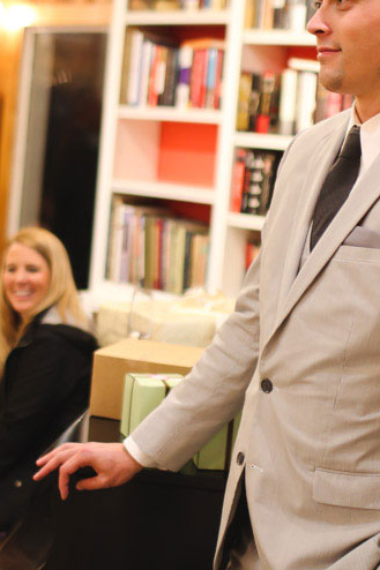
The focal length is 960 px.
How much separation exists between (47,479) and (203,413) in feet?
1.85

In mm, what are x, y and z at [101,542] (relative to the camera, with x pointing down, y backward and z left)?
(498, -1897, 171)

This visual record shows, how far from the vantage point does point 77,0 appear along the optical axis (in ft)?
17.8

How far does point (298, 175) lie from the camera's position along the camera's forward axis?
5.12ft

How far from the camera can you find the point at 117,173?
4489 millimetres

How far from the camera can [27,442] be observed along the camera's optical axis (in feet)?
8.52

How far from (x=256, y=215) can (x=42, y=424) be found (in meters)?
1.75

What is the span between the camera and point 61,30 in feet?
18.4

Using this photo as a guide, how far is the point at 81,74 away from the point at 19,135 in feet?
1.75

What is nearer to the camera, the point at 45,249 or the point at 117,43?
the point at 45,249

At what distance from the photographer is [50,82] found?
5.69 metres

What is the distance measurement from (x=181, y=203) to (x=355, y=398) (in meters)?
3.50

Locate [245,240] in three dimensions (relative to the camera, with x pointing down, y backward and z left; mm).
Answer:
(-199, -4248, -247)

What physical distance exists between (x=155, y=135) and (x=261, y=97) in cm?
80

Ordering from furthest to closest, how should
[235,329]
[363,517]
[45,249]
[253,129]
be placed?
[253,129] > [45,249] > [235,329] > [363,517]

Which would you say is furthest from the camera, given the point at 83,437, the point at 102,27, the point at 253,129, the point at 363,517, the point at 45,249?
the point at 102,27

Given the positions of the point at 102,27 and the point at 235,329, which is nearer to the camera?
the point at 235,329

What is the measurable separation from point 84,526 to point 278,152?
8.30 ft

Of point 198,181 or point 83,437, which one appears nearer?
point 83,437

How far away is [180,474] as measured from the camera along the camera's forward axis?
191 centimetres

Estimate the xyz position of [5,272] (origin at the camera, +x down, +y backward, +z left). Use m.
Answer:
(-0.04, -3.06, 0.58)

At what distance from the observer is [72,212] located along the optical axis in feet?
18.7

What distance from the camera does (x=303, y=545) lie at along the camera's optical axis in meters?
1.36
